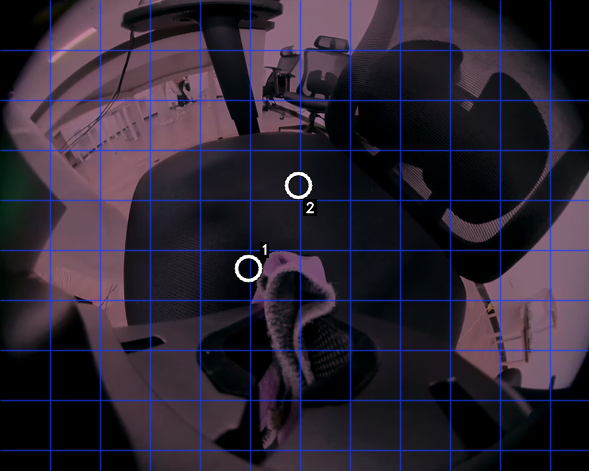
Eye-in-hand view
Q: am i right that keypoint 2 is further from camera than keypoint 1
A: Yes
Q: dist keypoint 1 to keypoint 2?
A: About 13.4 centimeters
